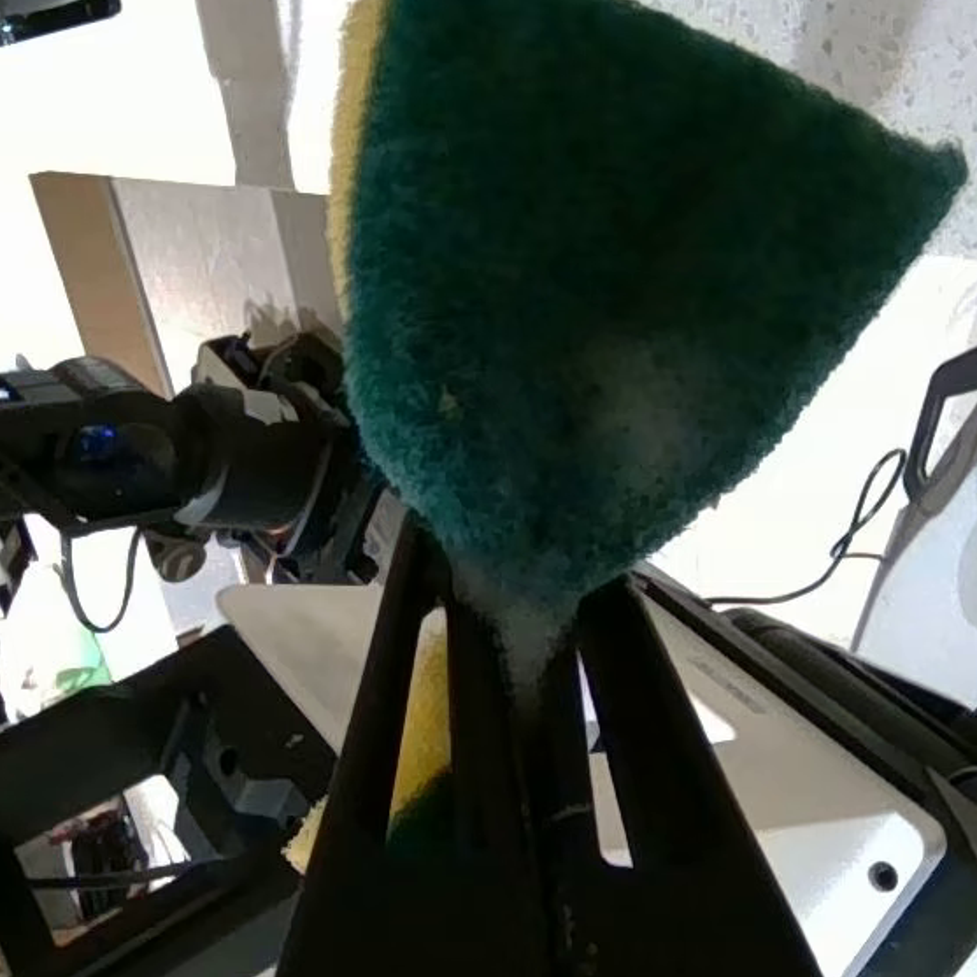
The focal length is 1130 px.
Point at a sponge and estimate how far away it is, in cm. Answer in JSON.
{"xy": [627, 223], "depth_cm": 9.2}
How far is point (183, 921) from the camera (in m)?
0.287
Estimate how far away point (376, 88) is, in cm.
9.4
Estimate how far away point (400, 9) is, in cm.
9.3
